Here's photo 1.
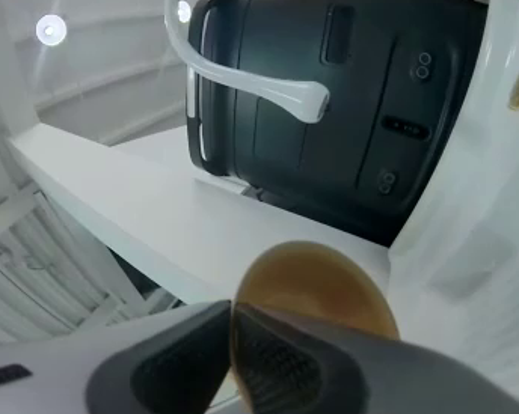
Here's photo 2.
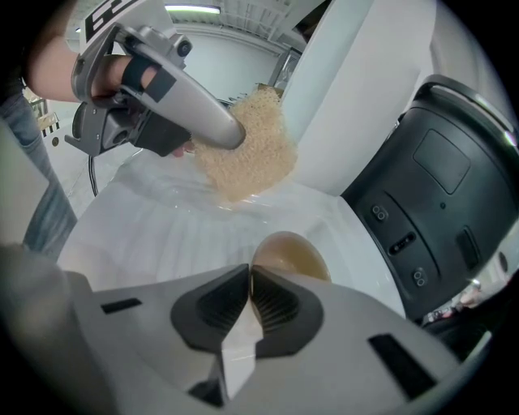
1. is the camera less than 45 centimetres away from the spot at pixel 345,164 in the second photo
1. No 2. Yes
2. Yes
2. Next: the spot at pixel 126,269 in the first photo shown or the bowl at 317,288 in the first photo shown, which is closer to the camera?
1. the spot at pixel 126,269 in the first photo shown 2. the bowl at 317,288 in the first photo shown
2. the bowl at 317,288 in the first photo shown
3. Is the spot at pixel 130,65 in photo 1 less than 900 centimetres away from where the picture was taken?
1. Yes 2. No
1. Yes
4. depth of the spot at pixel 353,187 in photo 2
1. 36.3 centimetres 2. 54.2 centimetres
1. 36.3 centimetres
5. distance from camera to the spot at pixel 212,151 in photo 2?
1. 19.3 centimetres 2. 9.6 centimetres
2. 9.6 centimetres
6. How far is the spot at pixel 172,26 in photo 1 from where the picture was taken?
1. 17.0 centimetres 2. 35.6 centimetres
1. 17.0 centimetres
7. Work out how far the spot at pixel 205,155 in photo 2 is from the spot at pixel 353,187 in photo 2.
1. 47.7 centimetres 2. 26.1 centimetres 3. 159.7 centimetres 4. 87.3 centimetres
1. 47.7 centimetres
